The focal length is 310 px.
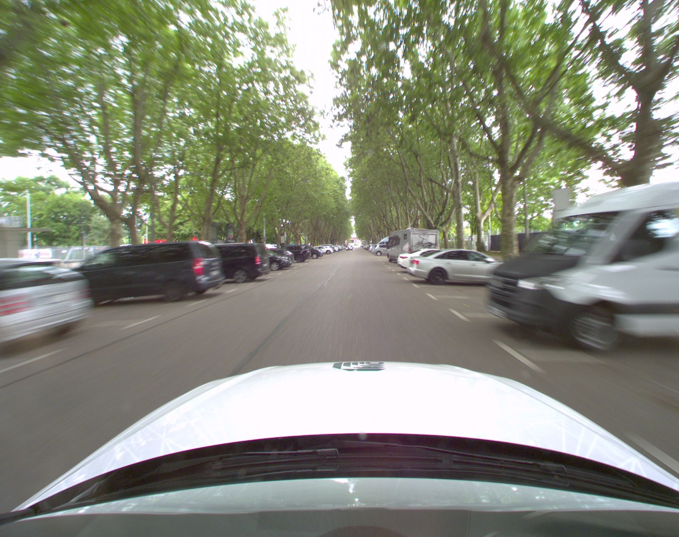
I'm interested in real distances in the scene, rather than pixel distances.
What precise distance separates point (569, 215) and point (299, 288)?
8690 mm

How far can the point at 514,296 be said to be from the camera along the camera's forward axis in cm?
490

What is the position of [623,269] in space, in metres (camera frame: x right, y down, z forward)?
(4.14, 0.02, 4.38)

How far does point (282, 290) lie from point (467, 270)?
23.4 feet

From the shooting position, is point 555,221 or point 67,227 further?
point 67,227

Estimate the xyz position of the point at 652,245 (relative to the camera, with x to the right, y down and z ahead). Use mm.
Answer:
(4829, -351, 4592)

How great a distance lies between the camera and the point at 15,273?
17.8ft

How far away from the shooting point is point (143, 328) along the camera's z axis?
6684 millimetres

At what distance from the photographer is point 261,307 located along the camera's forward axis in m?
8.29

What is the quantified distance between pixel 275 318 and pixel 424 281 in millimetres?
8092

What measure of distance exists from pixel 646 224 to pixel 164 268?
463 inches

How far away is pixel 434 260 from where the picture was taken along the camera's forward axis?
482 inches

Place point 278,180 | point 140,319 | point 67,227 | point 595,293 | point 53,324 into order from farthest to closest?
1. point 67,227
2. point 278,180
3. point 140,319
4. point 53,324
5. point 595,293

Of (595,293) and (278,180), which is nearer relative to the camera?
(595,293)

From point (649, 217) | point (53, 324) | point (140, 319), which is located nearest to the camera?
point (649, 217)

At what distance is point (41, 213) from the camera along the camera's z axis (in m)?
60.0

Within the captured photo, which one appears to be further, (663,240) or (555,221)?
(555,221)

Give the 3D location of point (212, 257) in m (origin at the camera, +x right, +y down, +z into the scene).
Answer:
(-4.32, -0.39, 10.98)

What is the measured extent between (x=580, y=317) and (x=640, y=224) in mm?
2242

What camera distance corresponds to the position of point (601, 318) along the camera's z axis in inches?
177

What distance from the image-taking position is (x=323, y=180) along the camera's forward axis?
42039 millimetres

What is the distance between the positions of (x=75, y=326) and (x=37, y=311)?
1.27m

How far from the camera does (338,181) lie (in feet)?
225
